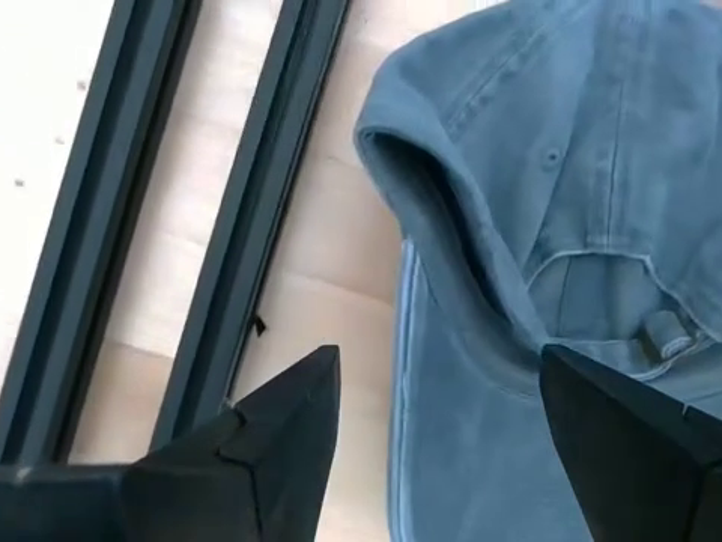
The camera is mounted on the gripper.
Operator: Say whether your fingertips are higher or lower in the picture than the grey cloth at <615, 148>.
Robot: The fingertips are lower in the picture.
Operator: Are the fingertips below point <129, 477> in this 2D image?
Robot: No.
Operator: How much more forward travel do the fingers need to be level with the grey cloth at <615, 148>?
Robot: Approximately 8.7 cm.
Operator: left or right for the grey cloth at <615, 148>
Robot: Right, I think.
